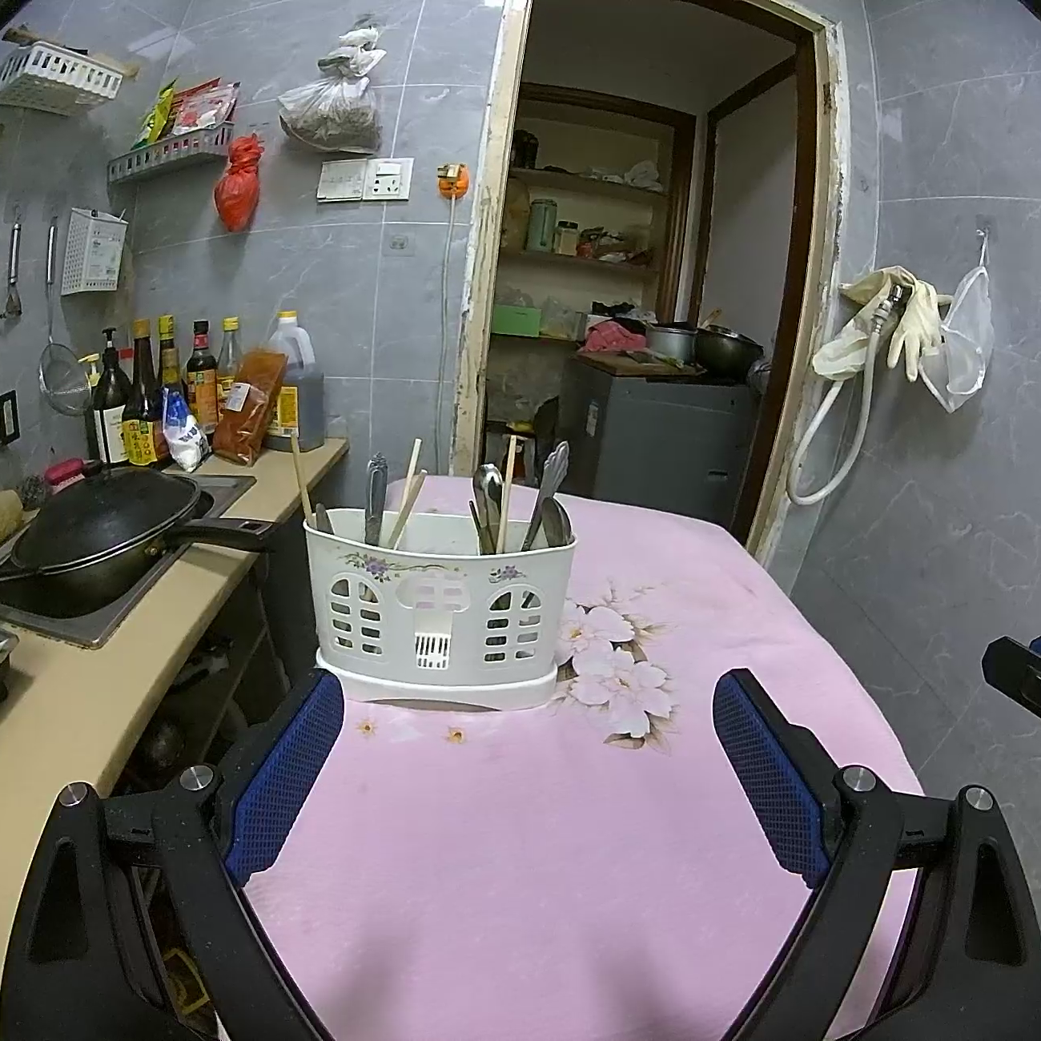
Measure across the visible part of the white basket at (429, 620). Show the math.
Physical size ≈ 17.4 cm
Edge pixels: (313, 601), (559, 616)
Apparent size = √((559 − 313)² + (616 − 601)²) = 246 px
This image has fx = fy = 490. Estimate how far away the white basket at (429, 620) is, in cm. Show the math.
Distance from the camera = focal length × physical size ÷ apparent size = 490 × 17.4 ÷ 246 = 34.7 cm
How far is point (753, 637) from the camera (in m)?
0.46
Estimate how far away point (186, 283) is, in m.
0.71
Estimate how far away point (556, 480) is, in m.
0.35
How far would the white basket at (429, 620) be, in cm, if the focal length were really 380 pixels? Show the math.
Distance from the camera = focal length × physical size ÷ apparent size = 380 × 17.4 ÷ 246 = 26.9 cm
